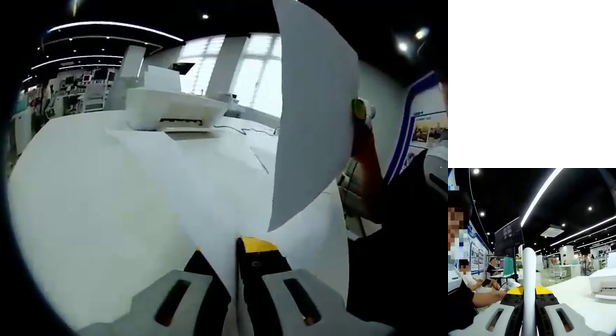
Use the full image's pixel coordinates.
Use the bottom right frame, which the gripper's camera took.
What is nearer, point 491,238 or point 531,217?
point 531,217

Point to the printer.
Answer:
[613, 281]

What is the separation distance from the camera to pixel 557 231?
3356 millimetres

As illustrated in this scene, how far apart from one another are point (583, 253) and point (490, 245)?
20.621 feet

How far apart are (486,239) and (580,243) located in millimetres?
7423

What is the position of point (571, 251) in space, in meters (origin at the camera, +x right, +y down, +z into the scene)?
(3.251, -0.024, 5.417)

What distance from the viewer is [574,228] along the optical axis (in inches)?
138.52

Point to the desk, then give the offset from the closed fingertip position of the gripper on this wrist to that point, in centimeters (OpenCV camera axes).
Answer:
(579, 297), offset (33.0, 26.0, 24.1)

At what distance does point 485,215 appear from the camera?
221.9cm

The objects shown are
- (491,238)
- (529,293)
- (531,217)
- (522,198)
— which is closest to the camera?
(529,293)

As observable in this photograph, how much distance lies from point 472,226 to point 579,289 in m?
3.330

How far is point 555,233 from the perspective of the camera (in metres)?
3.554

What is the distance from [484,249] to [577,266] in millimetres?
5517

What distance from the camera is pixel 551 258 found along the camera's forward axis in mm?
5540

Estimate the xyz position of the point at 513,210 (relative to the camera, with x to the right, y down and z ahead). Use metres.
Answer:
(-0.638, -1.516, 2.301)

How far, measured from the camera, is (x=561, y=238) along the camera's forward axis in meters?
4.799

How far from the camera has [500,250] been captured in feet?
3.424

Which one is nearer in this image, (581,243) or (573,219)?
(573,219)

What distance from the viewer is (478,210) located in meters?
1.806
